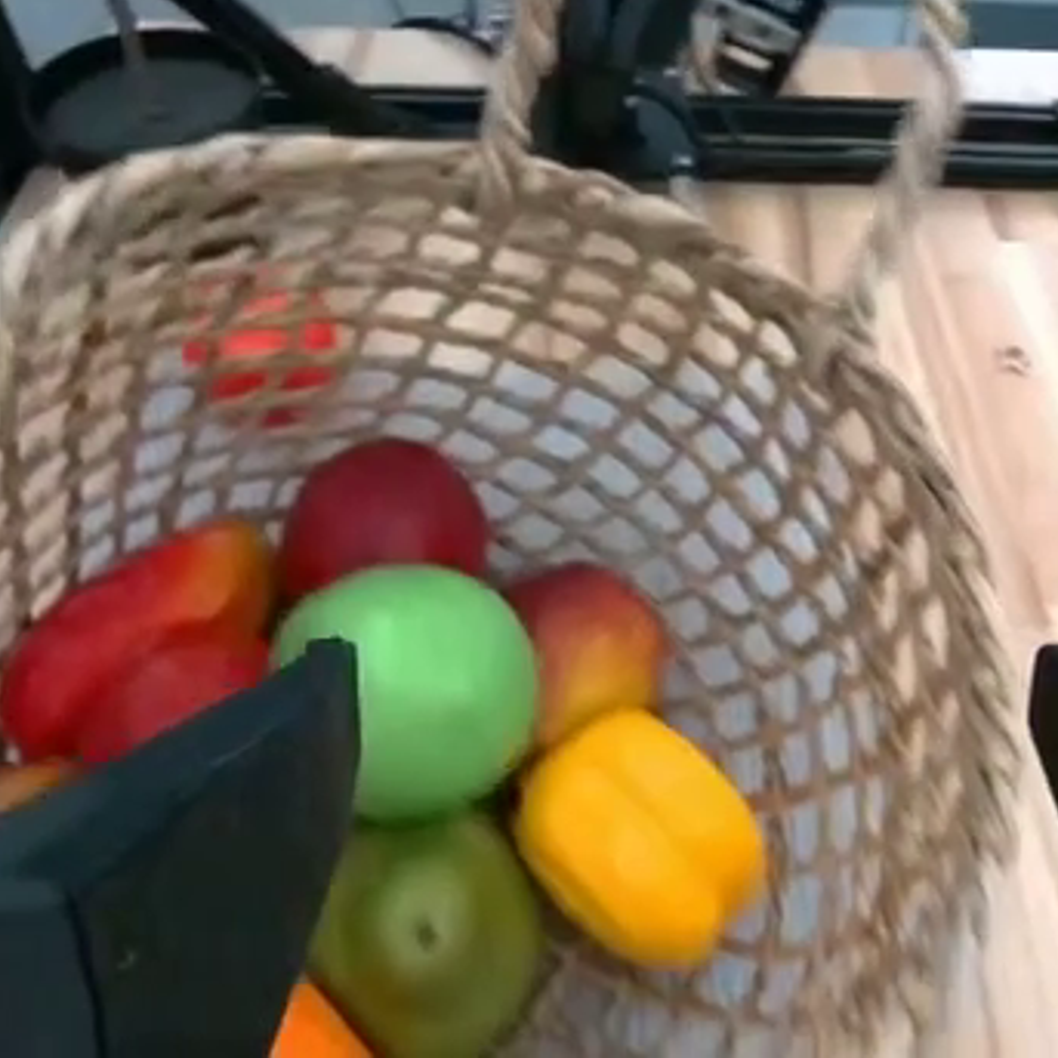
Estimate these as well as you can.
When the wrist drifts right in the image from above the yellow pepper near column 633, row 837, is it going away from or toward the green apple?
A: toward B: away from
B
If this photo were rotated 90 degrees counterclockwise, would the yellow pepper near column 633, row 837 be below or above the green apple?
A: above B: below
A
